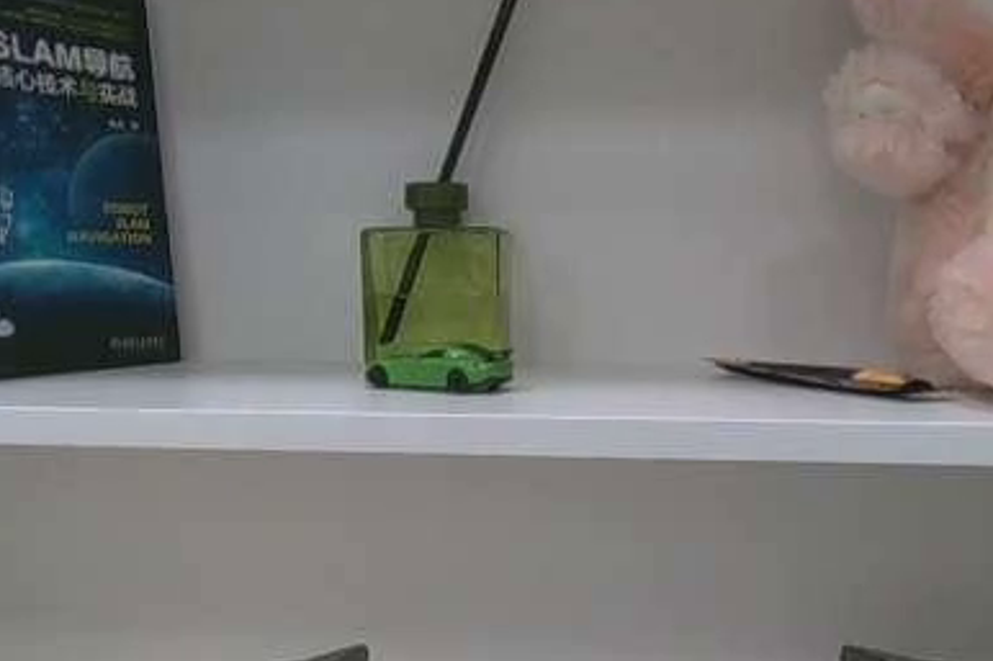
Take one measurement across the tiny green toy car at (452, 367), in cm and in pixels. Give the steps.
Real size: about 7.6 cm
Edges: (369, 367), (510, 367)
Size in the image = 510 - 369 = 141 px
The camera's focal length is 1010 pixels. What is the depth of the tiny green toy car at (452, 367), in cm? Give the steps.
Distance from the camera = focal length * real size / size in the image = 1010 * 7.6 / 141 = 54.4 cm
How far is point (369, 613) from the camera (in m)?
0.717
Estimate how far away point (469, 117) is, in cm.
62.9
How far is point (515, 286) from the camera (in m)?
0.670
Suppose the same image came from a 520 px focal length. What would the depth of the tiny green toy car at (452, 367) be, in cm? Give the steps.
Distance from the camera = focal length * real size / size in the image = 520 * 7.6 / 141 = 28.0 cm
